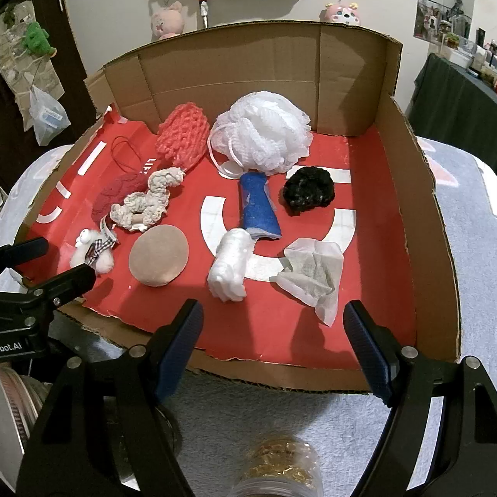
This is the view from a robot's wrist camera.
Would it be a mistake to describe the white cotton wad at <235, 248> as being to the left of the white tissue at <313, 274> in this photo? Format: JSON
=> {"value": "no"}
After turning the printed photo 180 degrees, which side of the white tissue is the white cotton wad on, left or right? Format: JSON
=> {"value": "right"}
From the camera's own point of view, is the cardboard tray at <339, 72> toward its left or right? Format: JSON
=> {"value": "right"}
